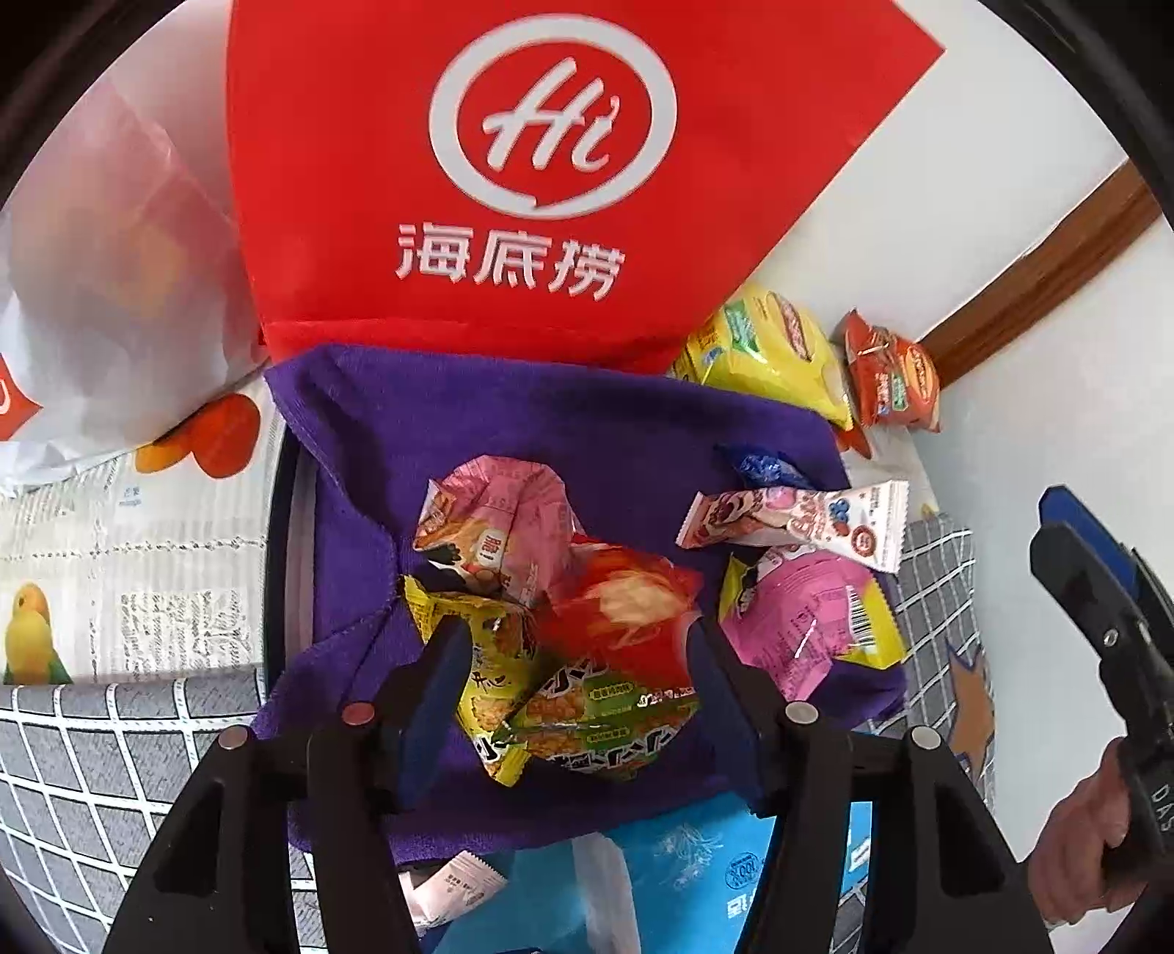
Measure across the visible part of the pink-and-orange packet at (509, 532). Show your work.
Physical span ~ 5.4 cm
Opposite edges: (420, 515), (571, 544)
Apparent span = sqrt((571 - 420)**2 + (544 - 515)**2) = 154 px
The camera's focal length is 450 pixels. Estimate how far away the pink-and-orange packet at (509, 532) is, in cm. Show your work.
Depth = focal length * physical span / apparent span = 450 * 5.4 / 154 = 15.8 cm
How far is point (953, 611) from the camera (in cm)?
33.1
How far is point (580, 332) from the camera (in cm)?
21.1
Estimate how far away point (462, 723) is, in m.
0.160
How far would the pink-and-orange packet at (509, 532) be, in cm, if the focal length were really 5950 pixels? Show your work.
Depth = focal length * physical span / apparent span = 5950 * 5.4 / 154 = 208.6 cm
